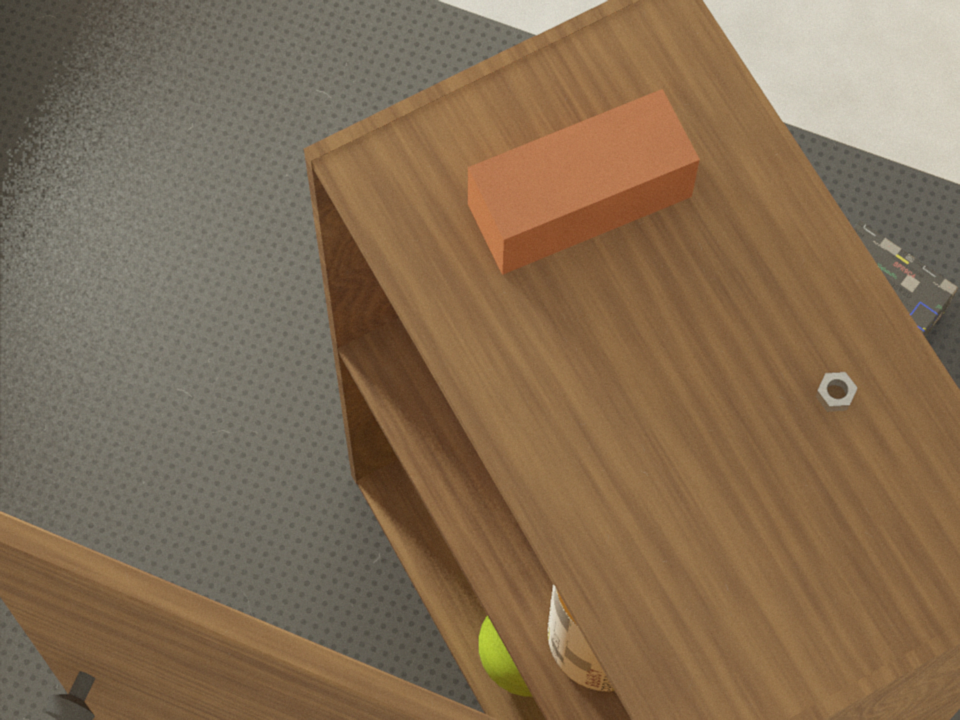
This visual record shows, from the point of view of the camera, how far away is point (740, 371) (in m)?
1.130

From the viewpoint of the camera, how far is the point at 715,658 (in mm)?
1081

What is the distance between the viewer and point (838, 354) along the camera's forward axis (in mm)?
1133

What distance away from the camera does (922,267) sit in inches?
65.71

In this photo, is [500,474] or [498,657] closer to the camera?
[500,474]

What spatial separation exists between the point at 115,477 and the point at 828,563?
0.690m

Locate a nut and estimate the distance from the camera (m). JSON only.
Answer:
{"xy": [840, 382], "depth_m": 1.123}

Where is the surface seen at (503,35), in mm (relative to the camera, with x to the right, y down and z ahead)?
(17, -240, 1774)

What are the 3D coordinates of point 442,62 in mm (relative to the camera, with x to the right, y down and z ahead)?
(-28, -219, 1766)

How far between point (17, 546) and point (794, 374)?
36.9 centimetres

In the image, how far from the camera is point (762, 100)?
118.0cm

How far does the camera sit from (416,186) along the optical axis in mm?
1162

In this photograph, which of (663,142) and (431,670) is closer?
(663,142)

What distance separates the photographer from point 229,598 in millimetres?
1622

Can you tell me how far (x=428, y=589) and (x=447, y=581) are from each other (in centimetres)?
1.4

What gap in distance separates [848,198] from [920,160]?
790 mm

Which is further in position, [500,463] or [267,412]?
[267,412]

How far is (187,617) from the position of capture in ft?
3.564
